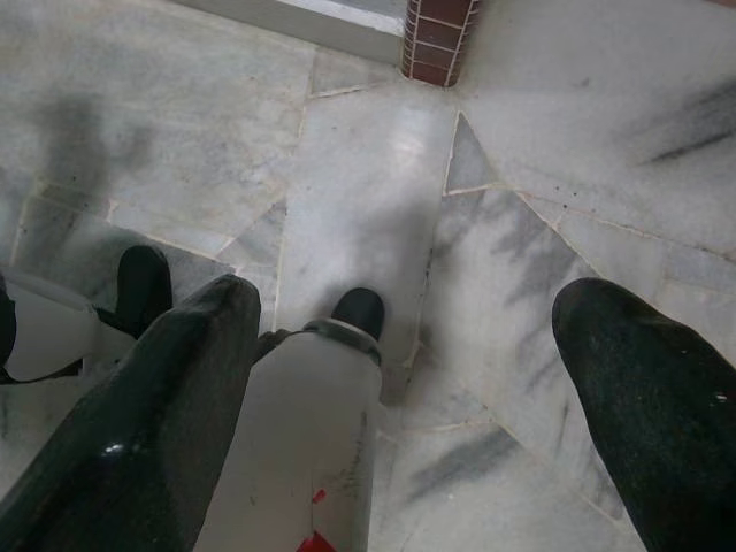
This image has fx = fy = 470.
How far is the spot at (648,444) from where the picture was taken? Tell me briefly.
It's roughly 69 mm from the lens.
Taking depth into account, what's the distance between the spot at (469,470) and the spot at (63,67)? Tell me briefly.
Approximately 793 mm.
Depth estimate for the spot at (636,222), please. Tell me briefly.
It's about 615 mm away.
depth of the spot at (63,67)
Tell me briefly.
652 mm.
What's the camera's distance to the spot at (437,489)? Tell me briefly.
About 624 mm from the camera.
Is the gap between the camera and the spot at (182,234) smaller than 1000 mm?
Yes.
